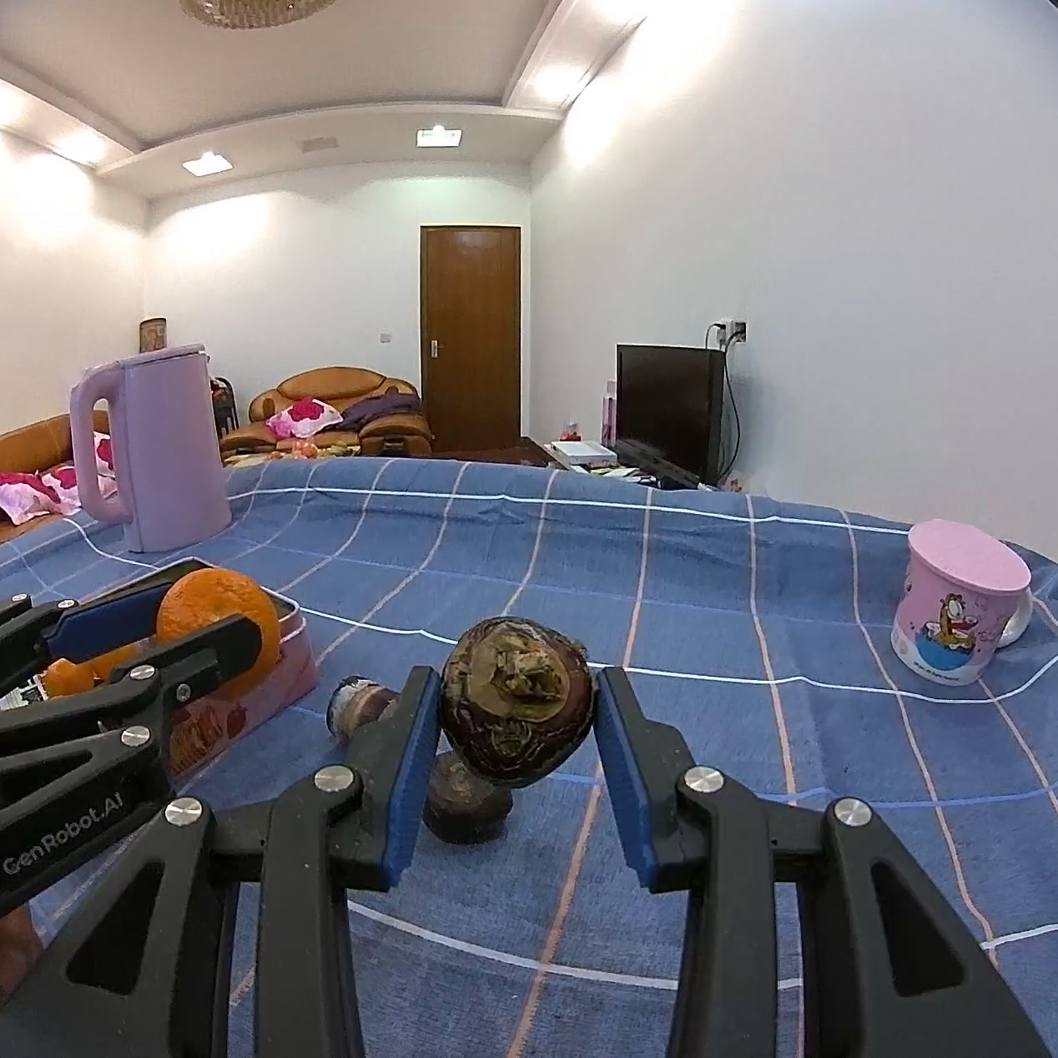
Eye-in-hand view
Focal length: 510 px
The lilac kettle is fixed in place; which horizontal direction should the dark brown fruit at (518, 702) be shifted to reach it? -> Left
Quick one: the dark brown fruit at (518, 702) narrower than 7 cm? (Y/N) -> Y
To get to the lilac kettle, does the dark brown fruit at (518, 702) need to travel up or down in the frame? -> Up
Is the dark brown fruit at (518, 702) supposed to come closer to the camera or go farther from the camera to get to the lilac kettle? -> Farther
